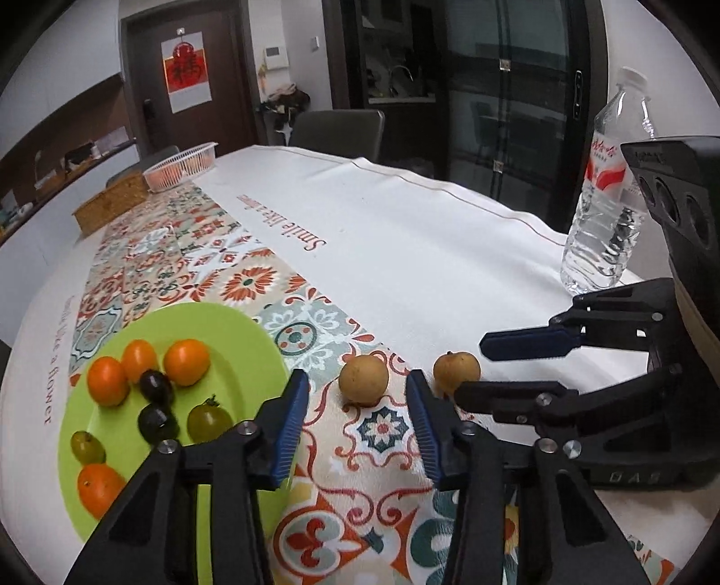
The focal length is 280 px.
Query: Which is nearest the camera out of the surface at (258, 486) and the surface at (532, 210)?
Result: the surface at (258, 486)
Query: how far away is the surface at (410, 521) from the surface at (346, 235)
Result: ~10.6 inches
Query: Say the depth of the surface at (410, 521).
Result: ~4.1 inches
Query: Depth reading at the surface at (296, 470)?
Result: ~5.1 inches
Query: I'd like the distance from the camera to the surface at (365, 199).
Result: ~14.5 inches
Query: In the actual world, the surface at (296, 470) is how far from the surface at (431, 105)?
Result: ~107.6 inches
Query: Quick check: how far is the surface at (365, 199) from the surface at (258, 486)?
Result: ~14.5 inches
Query: What's the camera's distance to the surface at (346, 235)?
Result: ~11.8 inches
